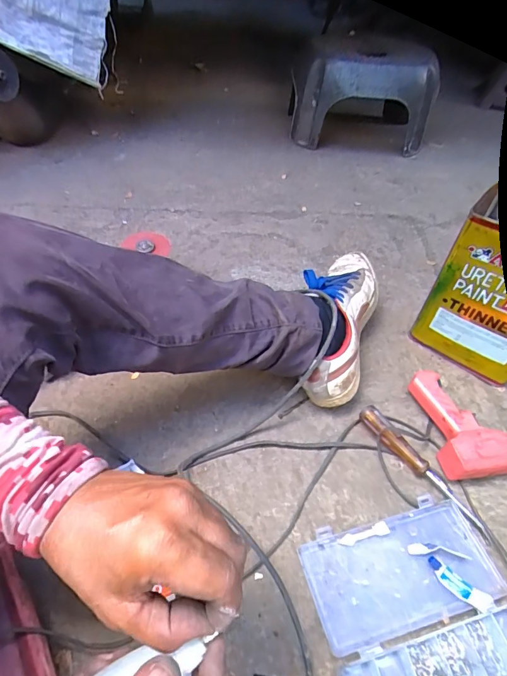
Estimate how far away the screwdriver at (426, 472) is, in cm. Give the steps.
Edge pixels: (363, 409), (485, 538)
Real size across the line of sight ≈ 23.1 cm
Apparent size = √((485 − 363)² + (538 − 409)²) = 178 px
Focal length ≈ 400 px
Depth = focal length × real size ÷ apparent size = 400 × 23.1 ÷ 178 = 51.9 cm
